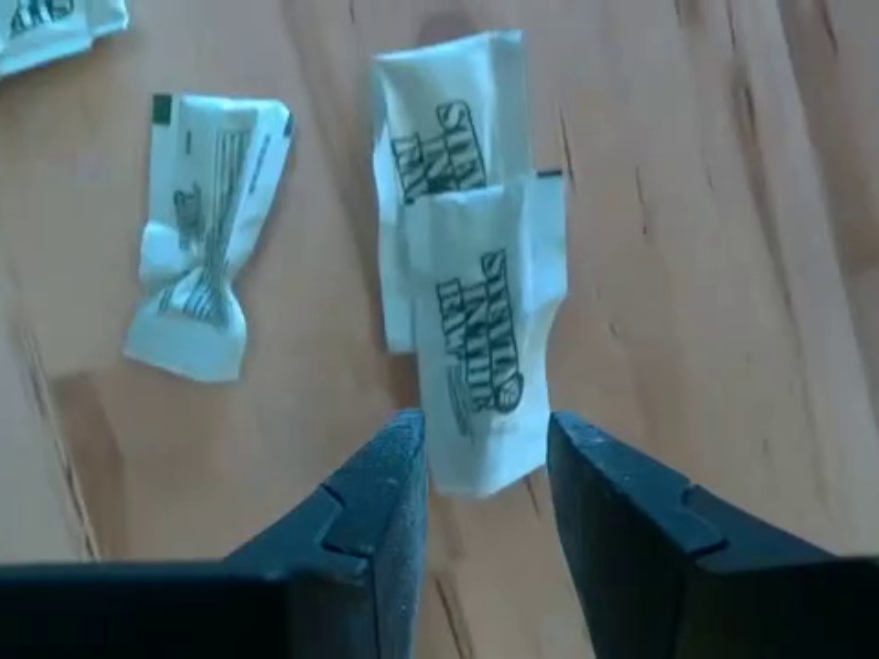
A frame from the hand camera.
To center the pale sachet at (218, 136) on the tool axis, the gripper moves 59 mm left and 50 mm up.
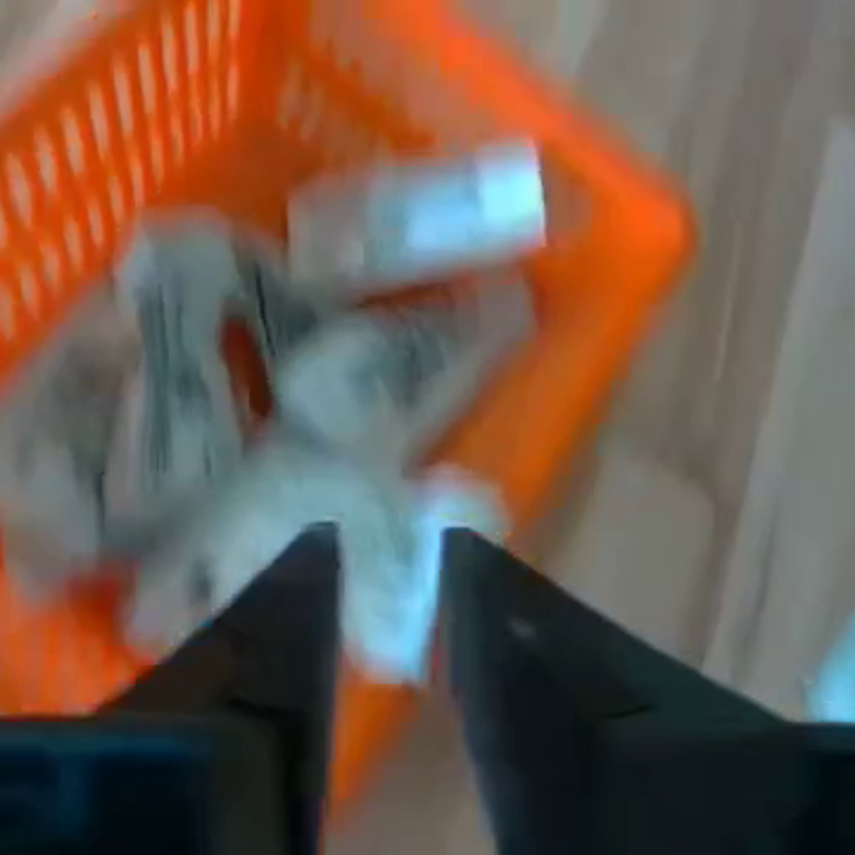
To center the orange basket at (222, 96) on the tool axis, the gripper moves 37 mm left and 69 mm up.
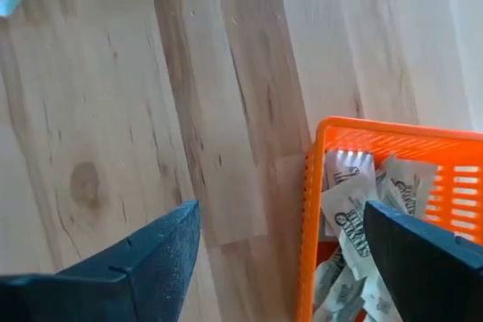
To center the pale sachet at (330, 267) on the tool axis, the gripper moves 38 mm right and 79 mm down.
